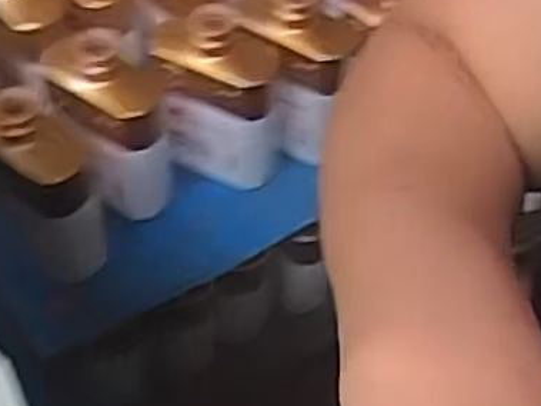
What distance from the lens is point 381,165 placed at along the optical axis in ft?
0.923

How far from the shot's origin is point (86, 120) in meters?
0.756

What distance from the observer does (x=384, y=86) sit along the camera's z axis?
1.011ft

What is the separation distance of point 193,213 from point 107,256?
3.60 inches

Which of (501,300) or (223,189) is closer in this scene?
(501,300)

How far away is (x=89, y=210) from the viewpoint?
0.811 m

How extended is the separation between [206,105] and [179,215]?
10.7 cm

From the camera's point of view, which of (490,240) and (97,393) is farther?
(97,393)

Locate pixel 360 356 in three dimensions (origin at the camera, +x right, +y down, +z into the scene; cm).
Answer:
(2.2, 3.7, 22.3)

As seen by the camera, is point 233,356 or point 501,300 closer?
point 501,300

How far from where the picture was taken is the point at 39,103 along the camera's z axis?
2.286 ft

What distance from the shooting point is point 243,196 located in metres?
0.850

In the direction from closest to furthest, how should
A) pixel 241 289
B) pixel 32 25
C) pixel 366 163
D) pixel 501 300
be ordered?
pixel 501 300
pixel 366 163
pixel 32 25
pixel 241 289

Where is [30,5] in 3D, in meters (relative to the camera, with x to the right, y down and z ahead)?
(-0.207, -0.170, 0.799)

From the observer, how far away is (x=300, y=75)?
2.572 ft

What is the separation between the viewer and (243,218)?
0.839 metres

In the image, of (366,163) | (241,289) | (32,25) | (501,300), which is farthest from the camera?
(241,289)

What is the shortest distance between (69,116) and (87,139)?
0.079 ft

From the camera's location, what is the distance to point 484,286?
0.762 ft

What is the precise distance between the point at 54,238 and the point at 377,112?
0.537 metres

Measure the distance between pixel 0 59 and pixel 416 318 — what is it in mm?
650

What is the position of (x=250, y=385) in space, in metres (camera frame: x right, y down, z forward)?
(-0.020, 0.179, 0.898)

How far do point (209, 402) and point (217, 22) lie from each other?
1.196 ft
